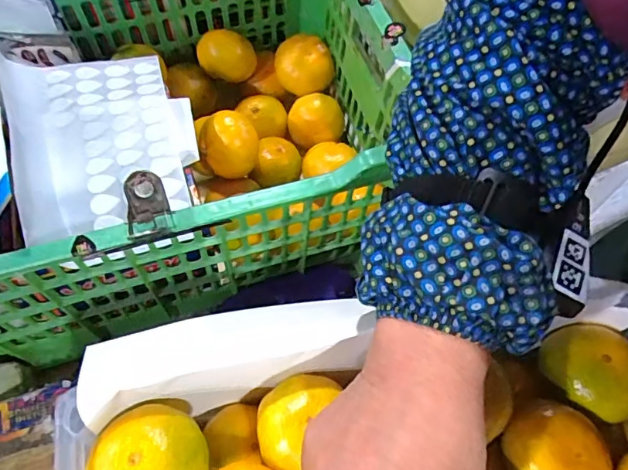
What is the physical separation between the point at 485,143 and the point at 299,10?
1.331ft

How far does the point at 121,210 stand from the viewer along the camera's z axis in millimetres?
412

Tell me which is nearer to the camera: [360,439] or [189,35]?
[360,439]

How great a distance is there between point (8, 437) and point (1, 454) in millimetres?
14

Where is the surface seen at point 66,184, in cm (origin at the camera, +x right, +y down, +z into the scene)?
(-21.6, -4.4, 41.7)

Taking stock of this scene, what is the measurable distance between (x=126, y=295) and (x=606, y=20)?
0.410 m

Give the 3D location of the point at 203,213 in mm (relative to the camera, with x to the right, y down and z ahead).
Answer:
(-81, -15, 353)

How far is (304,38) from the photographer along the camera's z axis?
22.03 inches

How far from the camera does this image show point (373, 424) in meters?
0.248

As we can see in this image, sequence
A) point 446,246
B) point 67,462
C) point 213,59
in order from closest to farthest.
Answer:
point 446,246 → point 67,462 → point 213,59

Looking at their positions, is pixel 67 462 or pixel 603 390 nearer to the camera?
pixel 67 462

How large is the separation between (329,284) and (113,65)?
12.98 inches

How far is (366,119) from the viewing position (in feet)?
1.739

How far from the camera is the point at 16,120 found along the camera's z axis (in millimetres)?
431

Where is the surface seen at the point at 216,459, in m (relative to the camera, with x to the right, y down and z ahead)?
(-0.066, 0.153, 0.329)

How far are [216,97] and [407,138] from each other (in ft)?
1.186

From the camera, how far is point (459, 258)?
0.788 ft

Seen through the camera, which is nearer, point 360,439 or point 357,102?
point 360,439

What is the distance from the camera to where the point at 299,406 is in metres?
0.314

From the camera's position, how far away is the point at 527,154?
269 mm

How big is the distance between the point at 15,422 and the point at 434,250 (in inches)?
16.36

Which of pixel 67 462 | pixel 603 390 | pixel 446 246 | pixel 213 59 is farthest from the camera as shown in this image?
pixel 213 59

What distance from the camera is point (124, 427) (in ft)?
0.929
